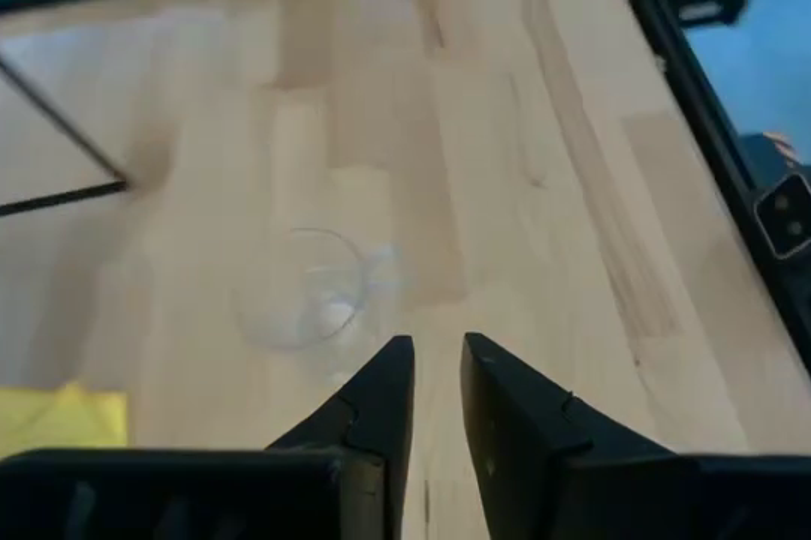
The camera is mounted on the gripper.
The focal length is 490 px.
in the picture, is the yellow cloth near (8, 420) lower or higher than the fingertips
lower
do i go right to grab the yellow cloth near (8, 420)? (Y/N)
N
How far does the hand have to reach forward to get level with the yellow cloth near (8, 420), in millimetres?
180
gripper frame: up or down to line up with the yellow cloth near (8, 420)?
down
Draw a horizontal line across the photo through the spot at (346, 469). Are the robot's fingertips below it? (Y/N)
N
